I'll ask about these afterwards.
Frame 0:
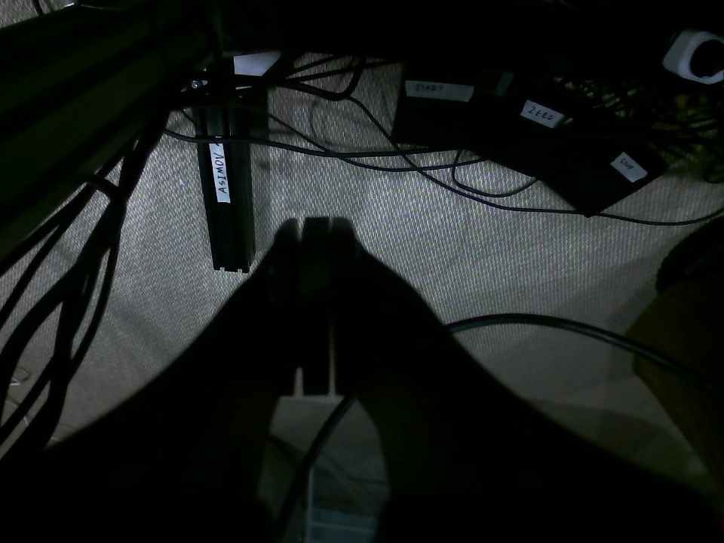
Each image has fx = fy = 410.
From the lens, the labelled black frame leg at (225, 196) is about 0.585 m away.
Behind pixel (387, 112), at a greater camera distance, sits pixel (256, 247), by 0.141 m.
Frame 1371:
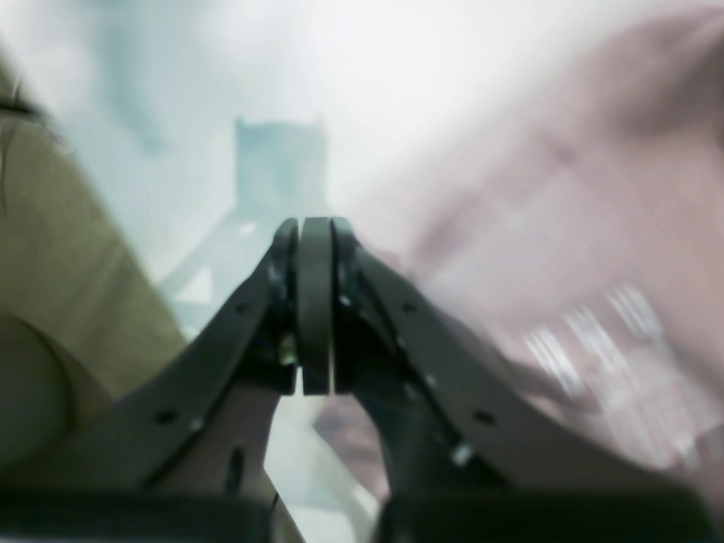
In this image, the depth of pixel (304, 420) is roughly 0.171 m.
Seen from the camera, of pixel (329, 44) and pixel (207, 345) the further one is pixel (329, 44).
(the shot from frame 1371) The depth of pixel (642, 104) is 0.127 m.
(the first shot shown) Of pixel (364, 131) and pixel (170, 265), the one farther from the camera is pixel (170, 265).
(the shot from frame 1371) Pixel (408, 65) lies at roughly 0.135 m from the camera.
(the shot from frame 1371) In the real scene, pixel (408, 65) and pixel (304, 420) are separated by 0.139 m, point to point.
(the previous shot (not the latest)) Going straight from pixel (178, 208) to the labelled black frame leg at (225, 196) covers 0.116 m.
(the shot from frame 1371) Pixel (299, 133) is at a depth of 0.148 m.
